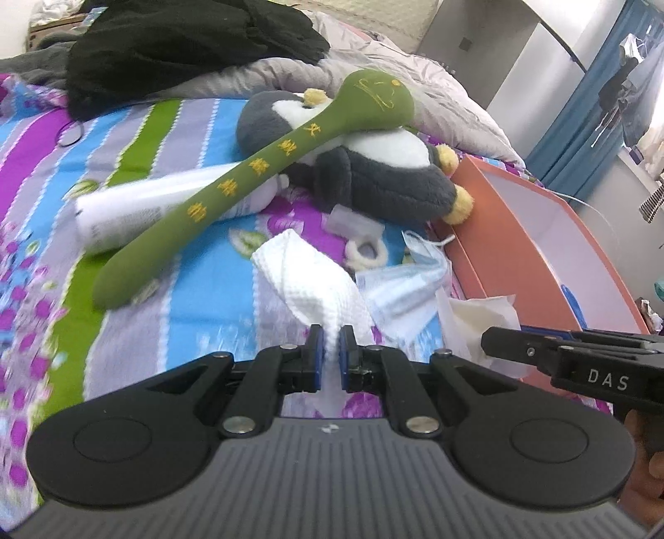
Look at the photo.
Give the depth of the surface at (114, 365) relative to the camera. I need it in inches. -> 7.2 inches
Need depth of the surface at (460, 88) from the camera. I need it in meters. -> 1.182 meters
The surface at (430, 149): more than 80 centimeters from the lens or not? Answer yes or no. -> no
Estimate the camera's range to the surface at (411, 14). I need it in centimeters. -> 143.9 centimeters
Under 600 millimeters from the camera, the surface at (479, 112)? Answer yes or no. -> no
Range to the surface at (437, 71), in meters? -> 1.098 meters
